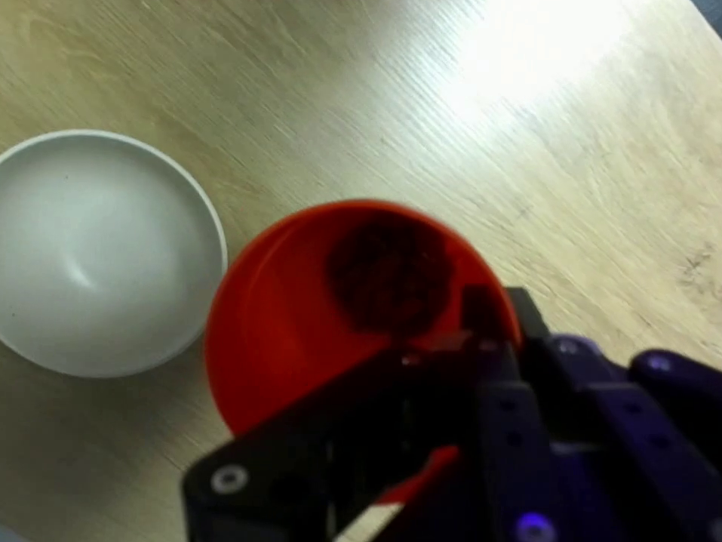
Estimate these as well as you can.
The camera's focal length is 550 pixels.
Say the depth of the spot at pixel 414,201. Measure in metres. Use a full sentence. Seen from the camera, the spot at pixel 414,201 lies at a depth of 0.405 m.
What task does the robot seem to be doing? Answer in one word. Pouring
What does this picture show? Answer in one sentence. A dark gripper is holding a red, round container with something dark inside it, next to an empty pale bowl on a wooden surface.
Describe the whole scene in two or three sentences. The view looks down on a light wood-grain surface with a bright reflection near the top. A black gripper reaches in from the lower right and holds a red, round container with a dark mass inside. To its left sits a pale grey or white bowl that looks empty.
Calculate the distance from the bowl near 85,241 to the spot at pixel 553,53. Measure in metres. Reply in plain English. Straight-line distance, the bowl near 85,241 to the spot at pixel 553,53: 0.351 m.
